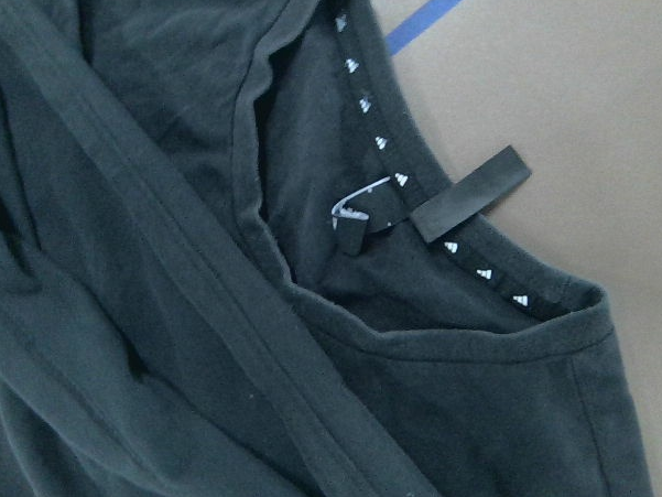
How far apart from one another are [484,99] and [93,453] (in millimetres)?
258

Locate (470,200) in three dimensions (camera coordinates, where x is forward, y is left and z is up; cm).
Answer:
(22.5, -6.2, 2.1)

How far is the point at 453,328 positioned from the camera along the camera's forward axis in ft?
0.758

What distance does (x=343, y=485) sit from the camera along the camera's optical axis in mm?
232

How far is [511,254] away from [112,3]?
243 millimetres

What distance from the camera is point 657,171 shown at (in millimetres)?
211

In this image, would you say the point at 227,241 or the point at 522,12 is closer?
the point at 522,12

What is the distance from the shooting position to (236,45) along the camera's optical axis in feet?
0.799

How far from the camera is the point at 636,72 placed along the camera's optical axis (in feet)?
0.693

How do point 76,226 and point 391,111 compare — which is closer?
point 391,111

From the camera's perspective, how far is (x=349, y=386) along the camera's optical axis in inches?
9.64

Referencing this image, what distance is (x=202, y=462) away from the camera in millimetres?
243

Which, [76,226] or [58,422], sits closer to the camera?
[58,422]

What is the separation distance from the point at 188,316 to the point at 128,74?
13.4 cm

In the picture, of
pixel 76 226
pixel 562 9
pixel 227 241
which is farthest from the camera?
pixel 76 226

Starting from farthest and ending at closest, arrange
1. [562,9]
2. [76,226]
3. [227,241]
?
[76,226] → [227,241] → [562,9]

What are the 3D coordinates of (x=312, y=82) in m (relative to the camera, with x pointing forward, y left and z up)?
(0.236, 0.009, 0.078)

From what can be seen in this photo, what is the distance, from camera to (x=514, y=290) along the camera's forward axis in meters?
0.224

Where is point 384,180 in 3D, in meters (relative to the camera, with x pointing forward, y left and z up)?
(0.235, -0.025, 0.032)

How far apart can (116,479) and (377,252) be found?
7.72 inches

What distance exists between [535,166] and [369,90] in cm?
8.2

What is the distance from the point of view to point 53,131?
29.2 centimetres

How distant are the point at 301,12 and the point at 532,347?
182 mm
